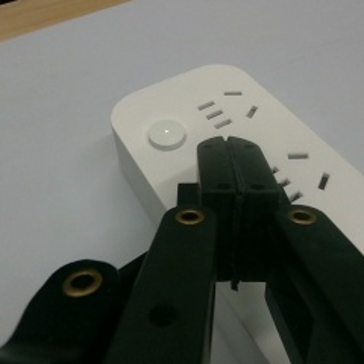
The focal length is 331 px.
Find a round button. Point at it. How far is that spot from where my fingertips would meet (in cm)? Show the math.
Where the fingertips would meet: at (231, 187), depth ≈ 11.2 cm
Round button: at (166, 135), depth ≈ 12.9 cm
Ahead = object depth − fingertip depth = 12.9 − 11.2 = 1.7 cm
Right of the fingertips ≈ -2.4 cm
Down from the fingertips ≈ -2.0 cm
Straight-line distance = √(ahead² + right² + down²) = √(1.7² + (-2.4)² + (-2.0)²) = 3.6 cm
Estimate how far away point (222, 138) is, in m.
0.115
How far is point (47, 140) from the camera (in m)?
0.174
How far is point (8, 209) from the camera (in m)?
0.149
